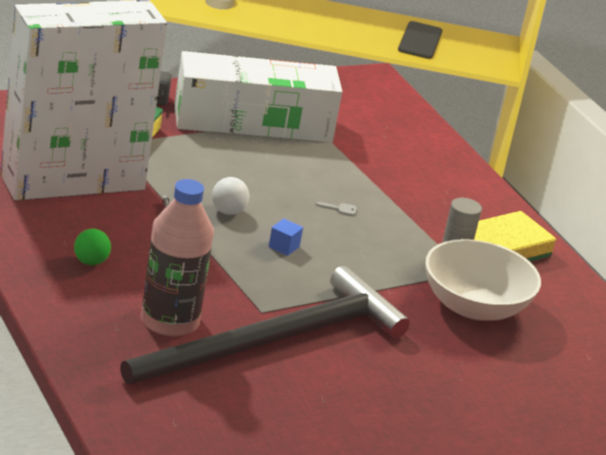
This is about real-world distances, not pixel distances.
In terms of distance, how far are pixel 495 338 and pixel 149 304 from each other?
1.286 ft

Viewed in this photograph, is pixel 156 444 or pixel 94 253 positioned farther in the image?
pixel 94 253

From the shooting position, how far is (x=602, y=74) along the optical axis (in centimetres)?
452.6

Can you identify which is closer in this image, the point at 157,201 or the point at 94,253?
the point at 94,253

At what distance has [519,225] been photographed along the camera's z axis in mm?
2229

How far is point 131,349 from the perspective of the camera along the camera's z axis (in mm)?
1931

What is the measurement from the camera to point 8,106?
2133 millimetres

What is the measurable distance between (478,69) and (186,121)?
4.750 ft

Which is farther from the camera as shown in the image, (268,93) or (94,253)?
(268,93)

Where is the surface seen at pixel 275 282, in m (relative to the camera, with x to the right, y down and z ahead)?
(-0.031, 0.061, 2.082)

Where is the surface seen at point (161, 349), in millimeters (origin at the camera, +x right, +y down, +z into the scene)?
(-148, 127, 1940)

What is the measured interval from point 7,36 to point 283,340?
2.362 metres

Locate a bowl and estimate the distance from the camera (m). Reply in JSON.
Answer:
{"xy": [481, 279], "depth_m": 2.142}

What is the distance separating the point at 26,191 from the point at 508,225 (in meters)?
0.574

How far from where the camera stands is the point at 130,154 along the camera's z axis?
2.174 meters

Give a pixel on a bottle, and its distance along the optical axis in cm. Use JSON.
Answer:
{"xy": [178, 263], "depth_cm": 191.6}

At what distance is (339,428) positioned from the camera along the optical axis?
1.872 meters

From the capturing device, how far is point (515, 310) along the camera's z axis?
2.053 m

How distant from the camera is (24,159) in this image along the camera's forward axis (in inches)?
83.40
